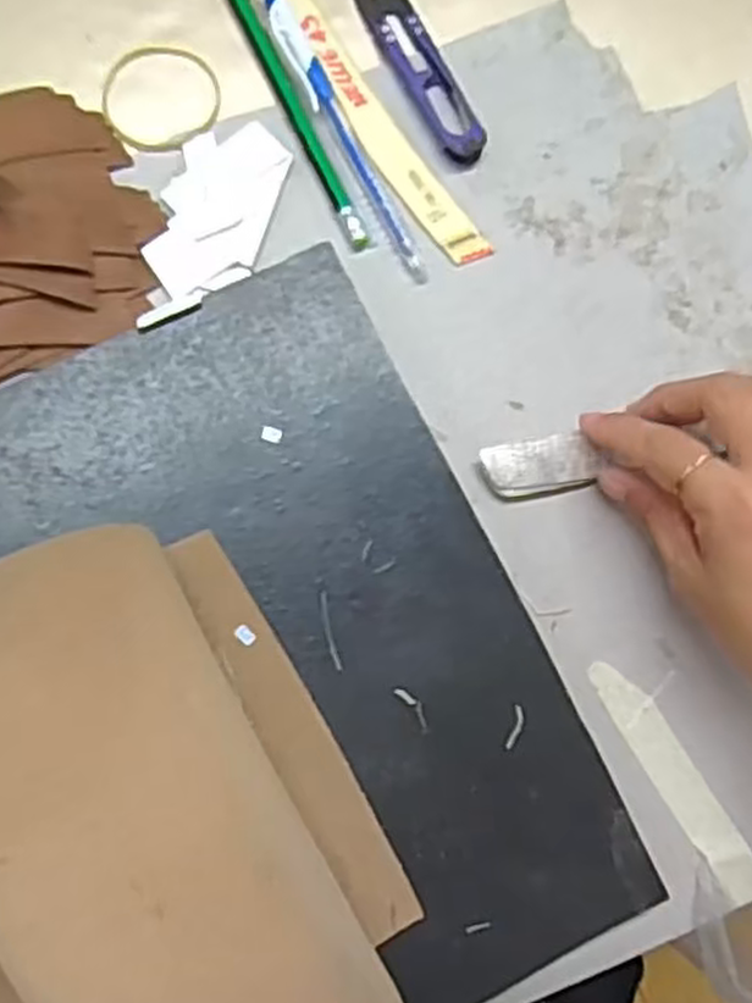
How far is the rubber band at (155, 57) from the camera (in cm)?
38.6
